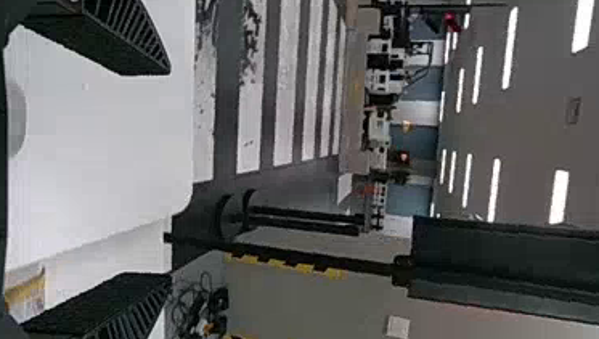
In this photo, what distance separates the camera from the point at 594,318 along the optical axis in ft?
4.00

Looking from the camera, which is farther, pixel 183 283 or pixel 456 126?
pixel 456 126

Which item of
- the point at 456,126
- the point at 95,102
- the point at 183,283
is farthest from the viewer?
the point at 456,126

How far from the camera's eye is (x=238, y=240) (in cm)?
243.1

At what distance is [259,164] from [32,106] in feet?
8.21

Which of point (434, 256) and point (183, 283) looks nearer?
point (434, 256)

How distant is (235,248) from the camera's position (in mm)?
1472

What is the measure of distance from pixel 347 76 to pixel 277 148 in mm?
3725

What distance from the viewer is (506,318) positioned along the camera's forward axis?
188.1cm

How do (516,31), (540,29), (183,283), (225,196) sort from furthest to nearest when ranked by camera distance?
(516,31) → (540,29) → (225,196) → (183,283)

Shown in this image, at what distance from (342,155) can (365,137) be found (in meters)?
3.00

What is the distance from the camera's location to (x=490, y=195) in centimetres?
581.7

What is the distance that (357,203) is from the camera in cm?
1007.6

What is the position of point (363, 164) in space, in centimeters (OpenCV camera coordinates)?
(120.2, -9.0, 654.0)

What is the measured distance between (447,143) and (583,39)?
8.12 m

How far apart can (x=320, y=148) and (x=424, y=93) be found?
1014.3 cm

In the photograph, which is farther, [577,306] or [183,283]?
[183,283]

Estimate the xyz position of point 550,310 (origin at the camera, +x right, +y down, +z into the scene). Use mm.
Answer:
(928, 524, 1277)

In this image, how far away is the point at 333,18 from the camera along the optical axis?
4.99m

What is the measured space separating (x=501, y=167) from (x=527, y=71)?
1520mm

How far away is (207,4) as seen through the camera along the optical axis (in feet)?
6.35

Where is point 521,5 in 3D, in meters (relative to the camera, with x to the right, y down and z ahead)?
(3.337, -2.470, 5.221)

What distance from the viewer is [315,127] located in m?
4.54
